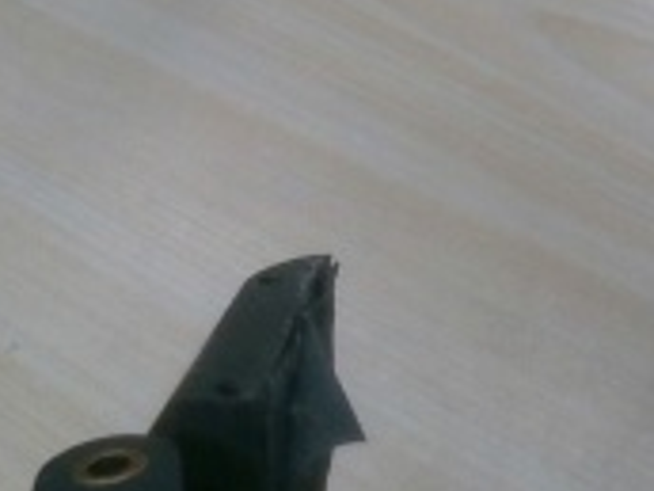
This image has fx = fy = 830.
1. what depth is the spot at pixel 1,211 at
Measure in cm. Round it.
22 centimeters or so.
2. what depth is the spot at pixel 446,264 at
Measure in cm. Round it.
19 centimeters or so.
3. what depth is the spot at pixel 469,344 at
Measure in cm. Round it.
18 centimeters or so.
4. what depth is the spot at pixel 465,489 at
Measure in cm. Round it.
17 centimeters or so.
